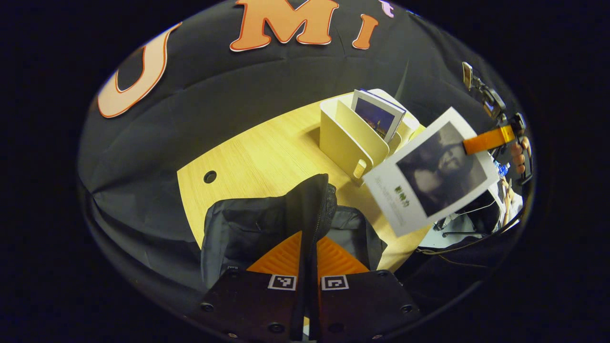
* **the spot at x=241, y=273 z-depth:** 6.4 cm.
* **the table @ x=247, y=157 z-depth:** 52.9 cm.
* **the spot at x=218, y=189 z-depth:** 45.5 cm.
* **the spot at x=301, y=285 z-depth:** 6.3 cm.
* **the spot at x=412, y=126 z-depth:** 44.6 cm.
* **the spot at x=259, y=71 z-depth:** 38.1 cm.
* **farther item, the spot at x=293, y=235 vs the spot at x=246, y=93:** The spot at x=246, y=93.
